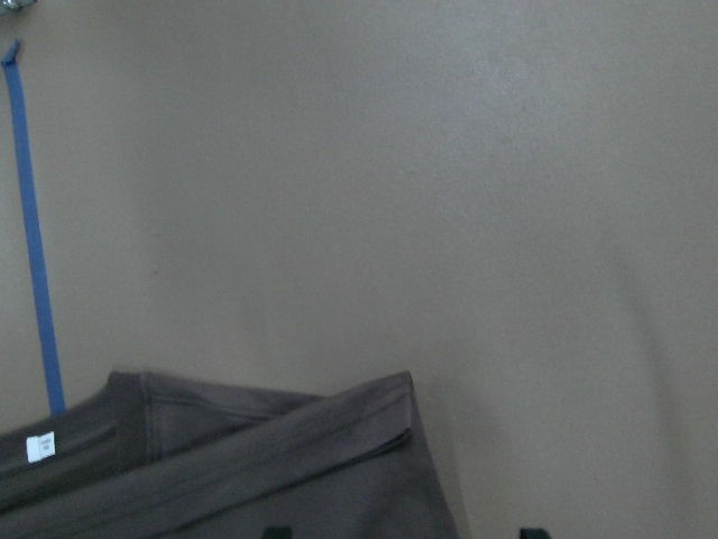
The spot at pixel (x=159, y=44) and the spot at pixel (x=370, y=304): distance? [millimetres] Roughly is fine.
Estimated: 199mm.
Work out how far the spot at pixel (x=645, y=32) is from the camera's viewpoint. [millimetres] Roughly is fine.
The camera is 253mm from the spot at pixel (x=645, y=32).
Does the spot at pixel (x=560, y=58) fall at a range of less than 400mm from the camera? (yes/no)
yes
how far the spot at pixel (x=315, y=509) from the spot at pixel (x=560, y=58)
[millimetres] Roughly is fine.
I get 253mm.
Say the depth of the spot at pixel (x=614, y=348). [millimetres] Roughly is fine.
Looks like 240mm.
